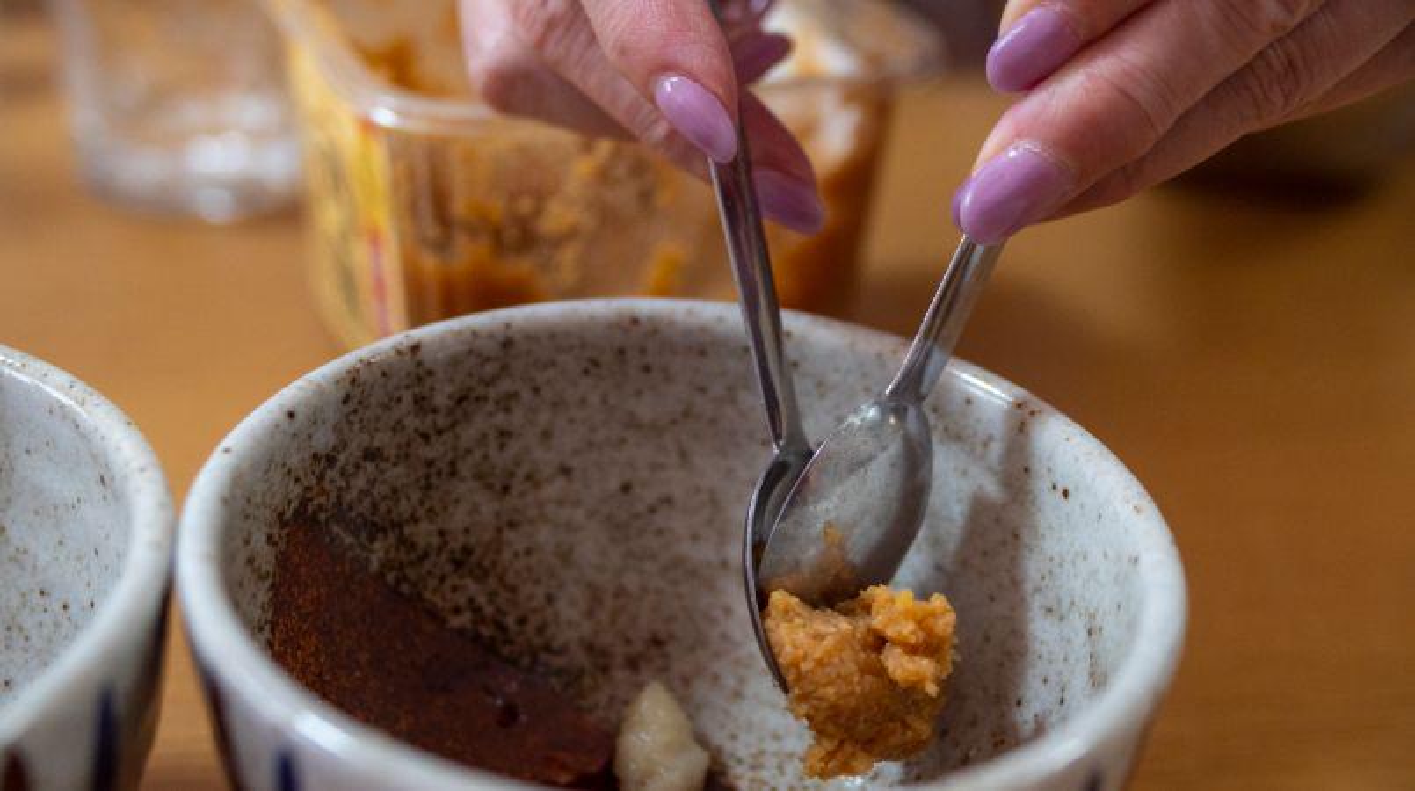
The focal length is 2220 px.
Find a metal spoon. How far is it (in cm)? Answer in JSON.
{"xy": [767, 366], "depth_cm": 32.7}
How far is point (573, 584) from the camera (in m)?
0.36
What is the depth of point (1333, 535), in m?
0.43
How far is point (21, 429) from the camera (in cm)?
30.4
